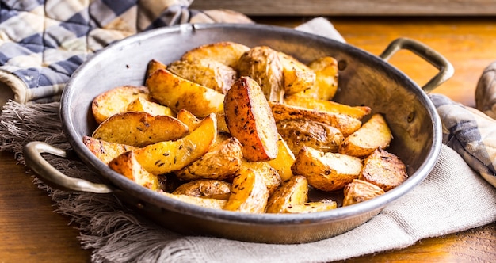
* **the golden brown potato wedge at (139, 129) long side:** 0.070m
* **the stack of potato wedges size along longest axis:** 0.236m
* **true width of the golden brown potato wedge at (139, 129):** 0.025m
